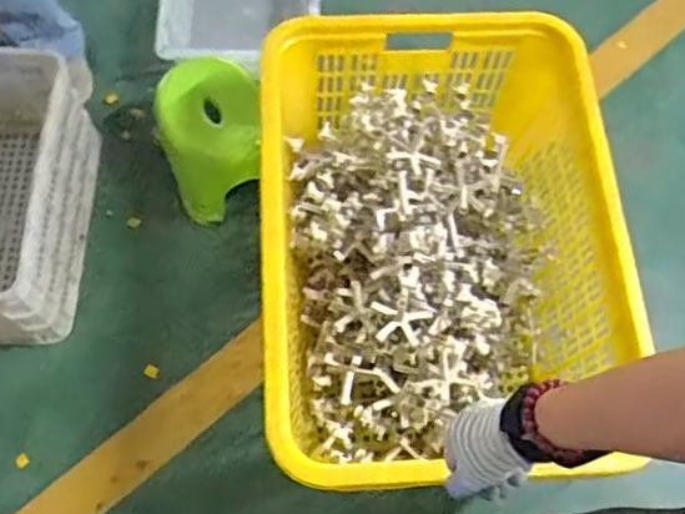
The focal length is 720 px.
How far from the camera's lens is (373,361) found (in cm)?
128.6

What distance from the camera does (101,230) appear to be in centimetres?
151.3

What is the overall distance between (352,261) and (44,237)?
0.57 m

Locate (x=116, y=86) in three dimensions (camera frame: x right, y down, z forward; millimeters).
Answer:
(-512, -386, 1621)

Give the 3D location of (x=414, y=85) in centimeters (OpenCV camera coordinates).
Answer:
(13.6, -32.4, 135.8)

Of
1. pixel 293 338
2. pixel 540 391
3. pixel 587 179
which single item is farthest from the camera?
pixel 293 338

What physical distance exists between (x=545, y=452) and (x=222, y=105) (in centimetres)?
105.2

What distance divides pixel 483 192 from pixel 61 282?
2.701 ft

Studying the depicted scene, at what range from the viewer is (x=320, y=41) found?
1259mm

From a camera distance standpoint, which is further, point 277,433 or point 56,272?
point 56,272

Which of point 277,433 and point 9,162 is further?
point 9,162

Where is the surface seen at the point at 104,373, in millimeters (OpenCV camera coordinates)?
(-493, 241, 1483)

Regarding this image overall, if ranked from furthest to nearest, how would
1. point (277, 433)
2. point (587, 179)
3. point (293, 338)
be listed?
1. point (293, 338)
2. point (587, 179)
3. point (277, 433)

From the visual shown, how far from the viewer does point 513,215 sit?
134.2cm

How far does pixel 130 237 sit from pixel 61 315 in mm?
227

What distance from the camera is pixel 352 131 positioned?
1.33 meters

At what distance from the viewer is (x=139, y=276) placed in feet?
5.00

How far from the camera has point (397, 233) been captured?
1.26 meters

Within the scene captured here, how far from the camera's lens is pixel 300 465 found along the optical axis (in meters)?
1.01

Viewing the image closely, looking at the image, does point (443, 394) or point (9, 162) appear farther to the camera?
point (9, 162)

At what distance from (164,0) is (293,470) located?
3.766 feet

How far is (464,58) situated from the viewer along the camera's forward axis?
4.267ft

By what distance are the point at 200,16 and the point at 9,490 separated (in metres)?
1.10
